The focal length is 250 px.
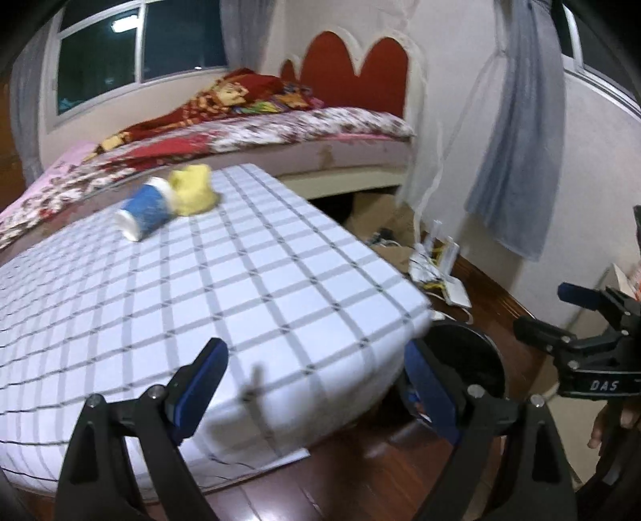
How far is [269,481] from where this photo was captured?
0.38 metres

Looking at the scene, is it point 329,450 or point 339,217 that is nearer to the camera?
point 329,450

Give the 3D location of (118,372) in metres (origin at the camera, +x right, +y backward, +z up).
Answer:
(-0.158, -0.140, -0.081)

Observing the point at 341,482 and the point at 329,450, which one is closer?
the point at 341,482

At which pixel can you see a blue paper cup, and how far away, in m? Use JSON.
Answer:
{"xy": [146, 211], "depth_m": 0.276}

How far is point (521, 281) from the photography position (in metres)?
0.67

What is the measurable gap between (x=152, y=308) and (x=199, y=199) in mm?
188

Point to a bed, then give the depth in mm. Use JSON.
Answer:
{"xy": [240, 140], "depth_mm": 559}

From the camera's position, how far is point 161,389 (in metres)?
0.07

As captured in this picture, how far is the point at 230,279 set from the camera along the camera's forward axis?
22.6cm

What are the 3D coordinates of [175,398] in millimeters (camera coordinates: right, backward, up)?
(-46, -65, -42)

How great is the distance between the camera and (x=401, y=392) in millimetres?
327

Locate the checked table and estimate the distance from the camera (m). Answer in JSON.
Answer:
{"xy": [240, 289], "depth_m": 0.216}

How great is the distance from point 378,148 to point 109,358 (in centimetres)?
94.4

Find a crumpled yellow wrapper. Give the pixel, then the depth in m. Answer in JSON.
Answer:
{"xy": [193, 192], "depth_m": 0.313}

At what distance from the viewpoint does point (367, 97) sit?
0.94 m

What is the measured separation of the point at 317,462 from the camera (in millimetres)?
418

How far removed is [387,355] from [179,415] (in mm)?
163

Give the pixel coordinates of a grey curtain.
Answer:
(521, 132)

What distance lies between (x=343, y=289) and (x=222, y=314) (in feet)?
0.35

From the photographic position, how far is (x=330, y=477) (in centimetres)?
39.1
